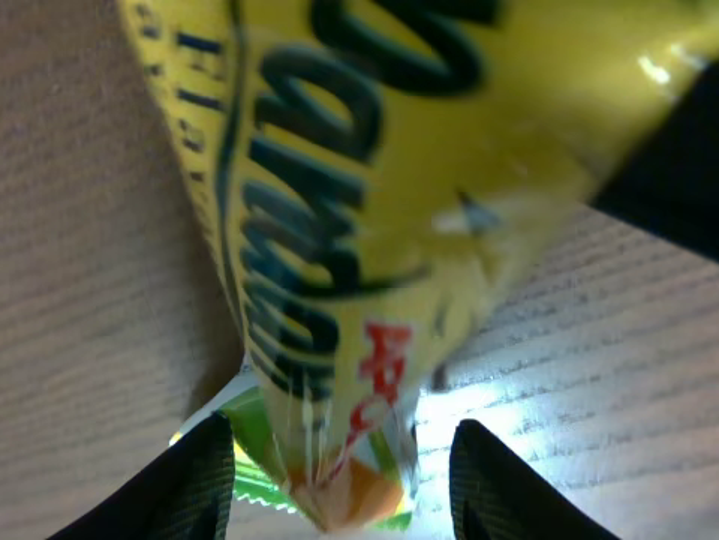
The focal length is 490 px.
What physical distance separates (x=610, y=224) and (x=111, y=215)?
0.329 feet

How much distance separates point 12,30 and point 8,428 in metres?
0.09

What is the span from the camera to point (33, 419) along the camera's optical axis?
0.374ft

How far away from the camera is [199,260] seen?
10.1 cm

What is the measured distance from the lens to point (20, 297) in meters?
0.10

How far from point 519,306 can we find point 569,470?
0.144 feet

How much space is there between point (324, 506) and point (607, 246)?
2.92 inches

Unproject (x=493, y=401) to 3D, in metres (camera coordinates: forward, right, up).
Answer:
(0.110, 0.030, -0.029)

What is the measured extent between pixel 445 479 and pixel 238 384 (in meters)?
0.05

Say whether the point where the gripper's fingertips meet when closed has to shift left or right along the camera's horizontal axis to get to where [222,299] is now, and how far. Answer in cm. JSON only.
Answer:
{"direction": "left", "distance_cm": 2.5}

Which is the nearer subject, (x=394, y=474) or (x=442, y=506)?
(x=394, y=474)

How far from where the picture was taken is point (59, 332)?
10.7 cm

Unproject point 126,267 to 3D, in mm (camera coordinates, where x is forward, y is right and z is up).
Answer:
(102, -50, 0)

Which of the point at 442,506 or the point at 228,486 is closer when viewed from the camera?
the point at 228,486

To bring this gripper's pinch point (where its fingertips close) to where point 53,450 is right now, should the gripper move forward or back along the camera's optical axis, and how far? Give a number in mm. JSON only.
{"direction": "forward", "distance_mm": 22}

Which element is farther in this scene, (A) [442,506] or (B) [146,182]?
(A) [442,506]

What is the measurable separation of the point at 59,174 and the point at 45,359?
1.72 inches

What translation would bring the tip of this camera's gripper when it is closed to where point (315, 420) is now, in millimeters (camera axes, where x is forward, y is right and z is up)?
(-11, -3, 8)

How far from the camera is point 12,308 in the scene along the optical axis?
0.345ft

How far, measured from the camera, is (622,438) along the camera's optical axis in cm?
11.2

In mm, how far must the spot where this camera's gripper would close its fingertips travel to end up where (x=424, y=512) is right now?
41

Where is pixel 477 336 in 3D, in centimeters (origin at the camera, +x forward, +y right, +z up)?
(10.5, 2.5, -1.4)

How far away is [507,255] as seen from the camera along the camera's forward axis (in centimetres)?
9.7

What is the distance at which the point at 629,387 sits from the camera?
10.8cm

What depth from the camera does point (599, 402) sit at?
109 mm
